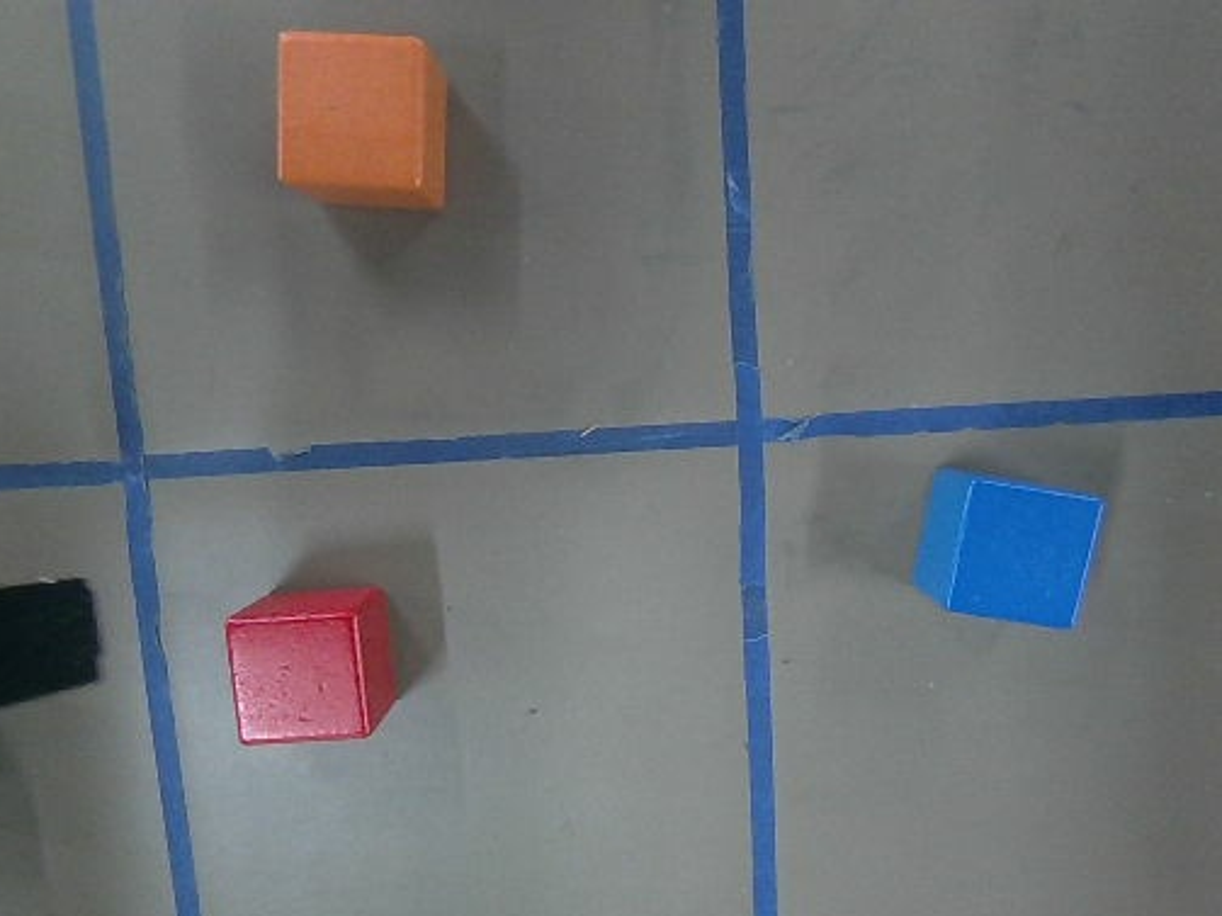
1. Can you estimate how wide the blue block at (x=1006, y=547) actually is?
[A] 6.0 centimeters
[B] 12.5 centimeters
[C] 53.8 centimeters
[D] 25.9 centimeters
A
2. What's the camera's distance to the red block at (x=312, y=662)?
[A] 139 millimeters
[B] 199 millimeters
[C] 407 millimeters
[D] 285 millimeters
C
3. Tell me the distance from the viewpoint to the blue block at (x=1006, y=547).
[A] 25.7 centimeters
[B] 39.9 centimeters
B
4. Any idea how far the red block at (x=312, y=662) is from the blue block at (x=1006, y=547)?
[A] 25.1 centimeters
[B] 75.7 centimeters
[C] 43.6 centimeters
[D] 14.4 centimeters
A
